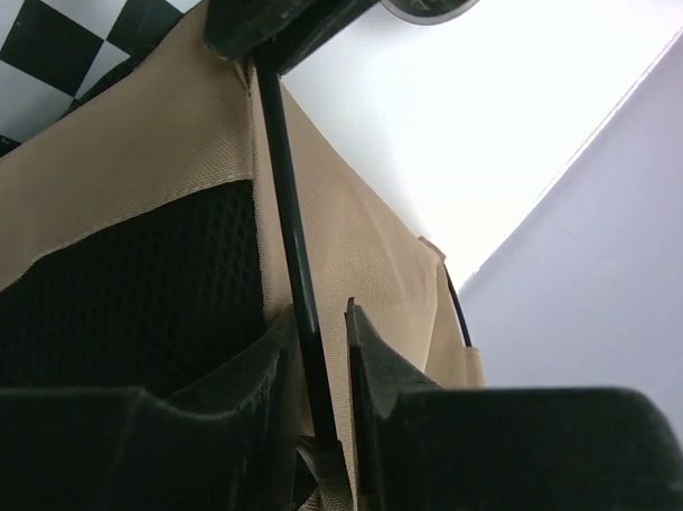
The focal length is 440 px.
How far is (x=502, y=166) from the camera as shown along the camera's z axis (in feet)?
1.64

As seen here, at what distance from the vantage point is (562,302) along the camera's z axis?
535 mm

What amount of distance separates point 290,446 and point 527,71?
1.467 feet

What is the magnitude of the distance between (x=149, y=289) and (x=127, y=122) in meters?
0.05

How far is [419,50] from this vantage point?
1.167 feet

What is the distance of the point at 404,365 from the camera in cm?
9.3

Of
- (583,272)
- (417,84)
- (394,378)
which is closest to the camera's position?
(394,378)

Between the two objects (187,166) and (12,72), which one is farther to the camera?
(12,72)

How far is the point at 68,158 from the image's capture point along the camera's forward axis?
5.42 inches

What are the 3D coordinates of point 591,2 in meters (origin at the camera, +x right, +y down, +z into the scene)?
(0.248, -0.251, 0.430)

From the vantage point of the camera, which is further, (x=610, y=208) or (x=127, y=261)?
(x=610, y=208)

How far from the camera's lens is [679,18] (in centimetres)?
52.4

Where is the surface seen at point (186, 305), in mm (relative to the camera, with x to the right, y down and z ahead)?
(-44, 14, 124)

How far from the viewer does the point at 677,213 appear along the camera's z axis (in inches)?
19.37

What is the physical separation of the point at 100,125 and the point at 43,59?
130 millimetres

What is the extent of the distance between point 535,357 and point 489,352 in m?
0.06

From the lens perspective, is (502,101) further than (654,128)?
No

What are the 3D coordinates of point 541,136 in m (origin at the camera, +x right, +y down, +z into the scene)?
(0.233, -0.138, 0.509)

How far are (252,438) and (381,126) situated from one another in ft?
1.13

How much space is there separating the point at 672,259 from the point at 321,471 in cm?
51.8

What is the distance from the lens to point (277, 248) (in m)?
0.13

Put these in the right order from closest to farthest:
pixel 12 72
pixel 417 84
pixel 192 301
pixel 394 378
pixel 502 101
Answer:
pixel 394 378, pixel 192 301, pixel 12 72, pixel 417 84, pixel 502 101

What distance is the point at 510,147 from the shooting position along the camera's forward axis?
0.49 meters
